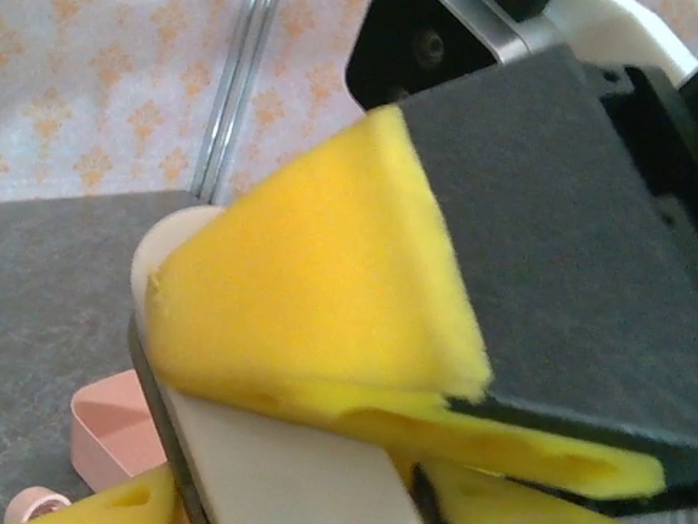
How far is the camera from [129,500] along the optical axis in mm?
75

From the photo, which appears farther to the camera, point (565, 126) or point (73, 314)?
point (73, 314)

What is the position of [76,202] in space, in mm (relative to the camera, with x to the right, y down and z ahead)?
(-326, -71, 653)

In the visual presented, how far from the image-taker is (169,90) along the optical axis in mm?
731

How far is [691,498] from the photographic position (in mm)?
90

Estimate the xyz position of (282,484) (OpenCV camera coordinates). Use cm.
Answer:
(-0.8, 2.6, 6.4)

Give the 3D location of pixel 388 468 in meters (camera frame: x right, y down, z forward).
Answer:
(0.005, 0.025, 0.068)

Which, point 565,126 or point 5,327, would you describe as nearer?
point 565,126

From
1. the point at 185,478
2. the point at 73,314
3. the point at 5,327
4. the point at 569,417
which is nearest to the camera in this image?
the point at 569,417

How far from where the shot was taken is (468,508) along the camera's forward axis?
73mm

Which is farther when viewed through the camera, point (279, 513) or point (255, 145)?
point (255, 145)

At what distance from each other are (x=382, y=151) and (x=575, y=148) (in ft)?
0.082

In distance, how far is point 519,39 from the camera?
0.407ft

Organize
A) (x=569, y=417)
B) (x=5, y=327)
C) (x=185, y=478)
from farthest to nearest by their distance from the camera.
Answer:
(x=5, y=327), (x=185, y=478), (x=569, y=417)

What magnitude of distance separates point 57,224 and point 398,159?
612 millimetres

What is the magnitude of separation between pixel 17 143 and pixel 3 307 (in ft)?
0.765

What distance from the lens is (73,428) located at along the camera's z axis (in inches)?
11.81

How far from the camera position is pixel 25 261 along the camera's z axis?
49.6 centimetres

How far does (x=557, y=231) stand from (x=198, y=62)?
0.772 m

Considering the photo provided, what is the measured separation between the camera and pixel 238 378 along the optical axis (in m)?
0.060

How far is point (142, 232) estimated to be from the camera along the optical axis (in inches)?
25.47

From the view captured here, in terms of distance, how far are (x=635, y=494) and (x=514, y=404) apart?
3.4 centimetres
